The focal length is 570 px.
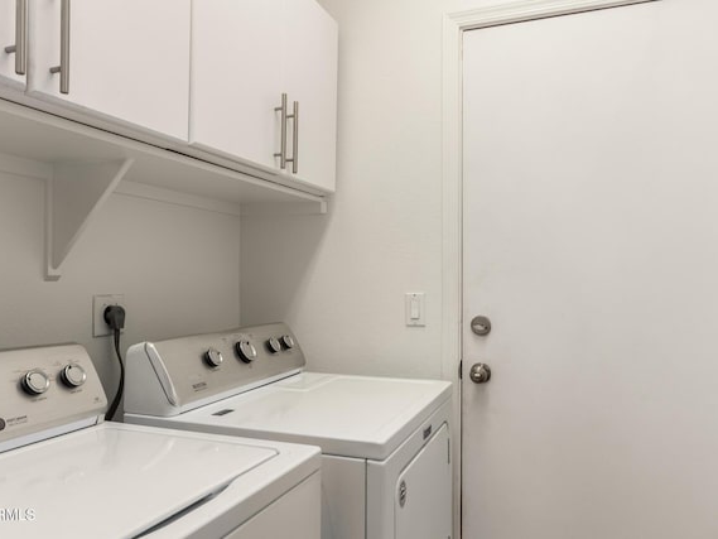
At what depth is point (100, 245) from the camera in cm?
150

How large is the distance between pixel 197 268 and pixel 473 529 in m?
1.23

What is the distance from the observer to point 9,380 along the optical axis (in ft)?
3.36

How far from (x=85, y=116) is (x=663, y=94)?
1.52 m

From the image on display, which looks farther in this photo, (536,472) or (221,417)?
(536,472)

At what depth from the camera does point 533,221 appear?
177 cm

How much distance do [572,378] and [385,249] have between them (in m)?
0.71

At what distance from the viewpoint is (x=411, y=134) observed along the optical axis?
190 cm

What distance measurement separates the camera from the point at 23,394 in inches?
40.8

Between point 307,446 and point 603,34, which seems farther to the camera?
point 603,34

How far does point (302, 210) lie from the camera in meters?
2.04

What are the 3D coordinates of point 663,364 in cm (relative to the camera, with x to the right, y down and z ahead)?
(87, 27, 166)

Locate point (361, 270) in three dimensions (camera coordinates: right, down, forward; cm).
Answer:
(1, 0, 196)

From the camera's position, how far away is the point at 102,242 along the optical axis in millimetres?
1512

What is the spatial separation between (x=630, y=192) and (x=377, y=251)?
0.79m

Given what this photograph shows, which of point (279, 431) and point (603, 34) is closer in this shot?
point (279, 431)

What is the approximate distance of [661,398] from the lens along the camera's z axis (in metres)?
1.66

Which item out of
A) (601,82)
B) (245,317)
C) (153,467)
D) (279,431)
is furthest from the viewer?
(245,317)

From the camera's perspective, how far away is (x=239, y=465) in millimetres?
938

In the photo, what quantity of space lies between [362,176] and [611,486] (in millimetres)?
1236

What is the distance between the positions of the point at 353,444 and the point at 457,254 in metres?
0.88

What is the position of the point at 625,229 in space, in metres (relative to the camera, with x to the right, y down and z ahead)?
(0.78, -0.12, 1.69)

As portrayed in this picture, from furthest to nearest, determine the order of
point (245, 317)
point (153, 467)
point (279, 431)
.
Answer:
point (245, 317) > point (279, 431) > point (153, 467)
